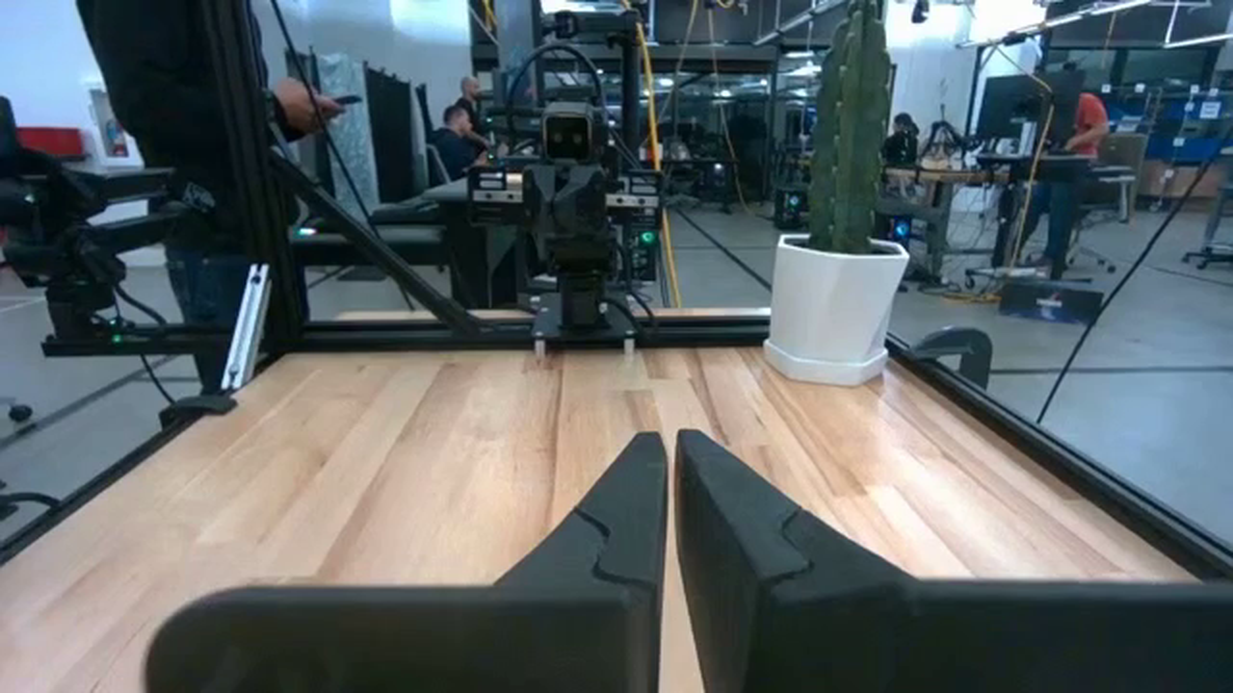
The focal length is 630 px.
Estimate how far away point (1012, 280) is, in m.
4.209
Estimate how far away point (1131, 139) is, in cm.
462.7
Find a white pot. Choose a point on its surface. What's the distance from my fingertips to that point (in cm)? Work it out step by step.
Where the fingertips would meet: pixel (672, 455), depth ~ 10.9 cm
White pot: pixel (833, 295), depth ~ 62.3 cm
Forward = object depth - fingertip depth = 62.3 - 10.9 = 51.4 cm
Right of the fingertips ~ 21.1 cm
Down from the fingertips ~ -7.3 cm
Distance = sqrt(forward**2 + right**2 + down**2) = sqrt(51.4**2 + 21.1**2 + (-7.3)**2) = 56.0 cm
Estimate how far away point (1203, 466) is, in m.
2.221
